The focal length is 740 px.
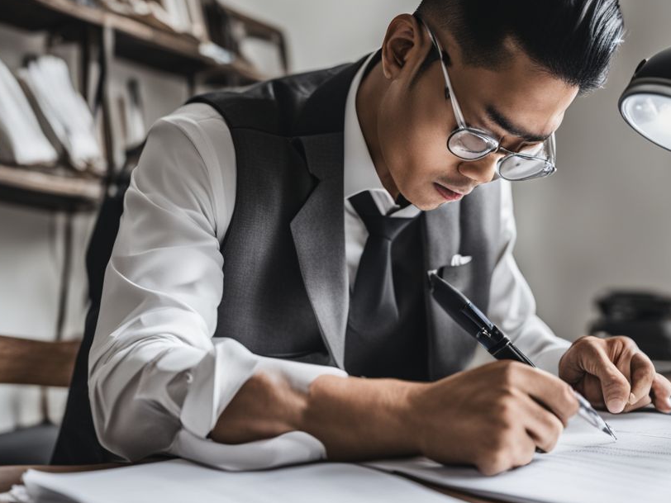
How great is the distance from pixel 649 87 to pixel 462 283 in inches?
28.8

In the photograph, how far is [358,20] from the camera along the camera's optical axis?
320 centimetres

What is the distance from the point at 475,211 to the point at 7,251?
1.33 metres

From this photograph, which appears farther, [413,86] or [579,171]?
[579,171]

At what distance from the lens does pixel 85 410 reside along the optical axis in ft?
3.82

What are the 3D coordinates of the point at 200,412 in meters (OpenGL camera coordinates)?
(-0.13, -0.15, -0.71)

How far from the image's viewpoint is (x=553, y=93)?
1.03 metres

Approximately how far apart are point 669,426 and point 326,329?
494 millimetres

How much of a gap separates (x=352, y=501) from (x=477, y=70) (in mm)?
687

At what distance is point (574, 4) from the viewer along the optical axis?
101 centimetres

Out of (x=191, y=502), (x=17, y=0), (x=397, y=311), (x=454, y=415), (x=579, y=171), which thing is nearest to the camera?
(x=191, y=502)

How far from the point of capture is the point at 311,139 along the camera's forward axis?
1204 mm

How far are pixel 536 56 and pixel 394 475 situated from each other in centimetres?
62

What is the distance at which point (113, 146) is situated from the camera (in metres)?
2.05

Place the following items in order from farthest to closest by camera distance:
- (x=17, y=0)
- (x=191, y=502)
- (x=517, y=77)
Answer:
(x=17, y=0)
(x=517, y=77)
(x=191, y=502)

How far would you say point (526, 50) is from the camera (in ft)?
3.31

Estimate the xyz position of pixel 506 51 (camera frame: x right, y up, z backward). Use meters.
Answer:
(0.24, 0.28, -1.02)

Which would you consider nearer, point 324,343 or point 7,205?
point 324,343

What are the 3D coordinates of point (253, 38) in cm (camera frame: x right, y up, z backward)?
(-31, 80, -276)

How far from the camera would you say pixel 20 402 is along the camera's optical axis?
2.10m

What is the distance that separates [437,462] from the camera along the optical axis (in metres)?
0.72

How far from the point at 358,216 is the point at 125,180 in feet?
2.80

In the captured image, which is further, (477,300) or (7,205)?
(7,205)
